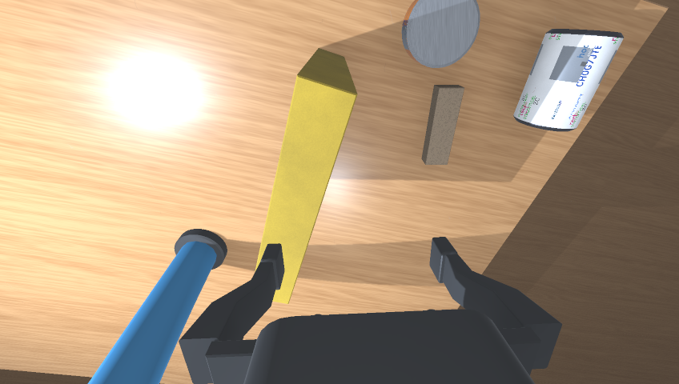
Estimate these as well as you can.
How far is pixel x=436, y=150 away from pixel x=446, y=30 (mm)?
155
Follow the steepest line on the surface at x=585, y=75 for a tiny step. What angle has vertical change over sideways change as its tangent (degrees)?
7
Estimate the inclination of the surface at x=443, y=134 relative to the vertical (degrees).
90
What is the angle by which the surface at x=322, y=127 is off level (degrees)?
0
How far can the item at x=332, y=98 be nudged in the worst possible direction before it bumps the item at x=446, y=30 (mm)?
76
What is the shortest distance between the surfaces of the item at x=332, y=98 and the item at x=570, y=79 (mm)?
239
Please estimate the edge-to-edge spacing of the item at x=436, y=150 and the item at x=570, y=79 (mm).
76
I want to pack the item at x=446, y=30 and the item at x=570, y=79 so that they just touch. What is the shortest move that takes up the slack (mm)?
85
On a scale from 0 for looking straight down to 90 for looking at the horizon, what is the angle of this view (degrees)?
31
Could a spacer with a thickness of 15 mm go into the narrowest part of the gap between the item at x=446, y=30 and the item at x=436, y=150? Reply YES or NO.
YES
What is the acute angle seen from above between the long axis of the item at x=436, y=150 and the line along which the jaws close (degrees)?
88
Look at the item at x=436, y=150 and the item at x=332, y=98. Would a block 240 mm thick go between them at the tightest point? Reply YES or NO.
NO
